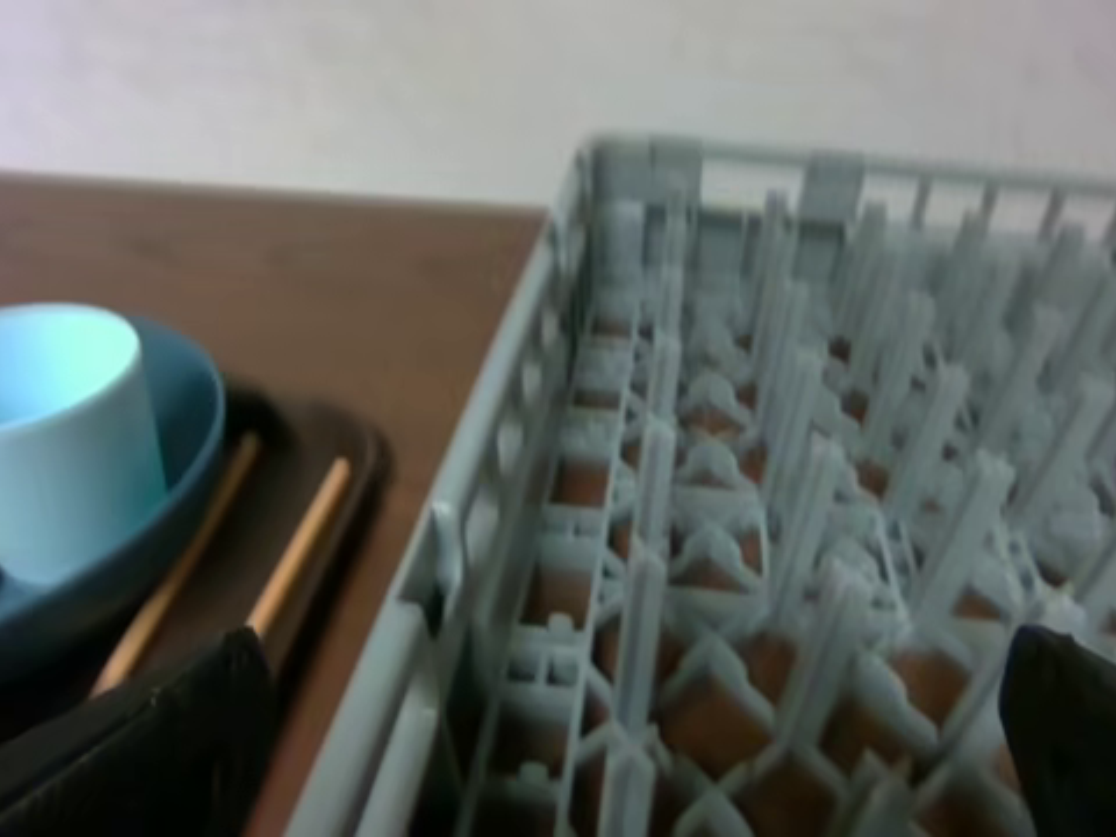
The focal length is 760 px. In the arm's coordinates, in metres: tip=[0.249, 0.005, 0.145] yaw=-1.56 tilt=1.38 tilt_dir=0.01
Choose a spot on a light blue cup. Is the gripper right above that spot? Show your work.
Light blue cup: at (19, 431)
Spot straight below the gripper: below the image
Gap right in the image ≈ -0.181 m
Gap up in the image ≈ 0.121 m
Image right, in the arm's axes = (cos(yaw), sin(yaw)) = (cos(-1.56), sin(-1.56)) = (0.011, -1.000)
Image up, in the arm's axes = (-sin(yaw), cos(yaw)) = (1.000, 0.011)
Move = gap right * image right + gap up * image up = -0.181 * (0.011, -1.000) + 0.121 * (1.000, 0.011) = (0.119, 0.182) m
Goal = tip + move = (0.249, 0.005) + (0.119, 0.182) = (0.368, 0.187) m
Distance to move = sqrt(0.119^2 + 0.182^2) = 0.217 m
Lined up (within 0.02 m)? 0.217 >= 0.02, so no
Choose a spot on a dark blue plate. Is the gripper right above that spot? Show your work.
Dark blue plate: at (15, 624)
Spot straight below the gripper: below the image
Gap right in the image ≈ -0.177 m
Gap up in the image ≈ 0.085 m
Image right, in the arm's axes = (cos(yaw), sin(yaw)) = (cos(-1.56), sin(-1.56)) = (0.011, -1.000)
Image up, in the arm's axes = (-sin(yaw), cos(yaw)) = (1.000, 0.011)
Move = gap right * image right + gap up * image up = -0.177 * (0.011, -1.000) + 0.085 * (1.000, 0.011) = (0.083, 0.178) m
Goal = tip + move = (0.249, 0.005) + (0.083, 0.178) = (0.332, 0.183) m
Distance to move = sqrt(0.083^2 + 0.178^2) = 0.196 m
Lined up (within 0.02 m)? 0.196 >= 0.02, so no
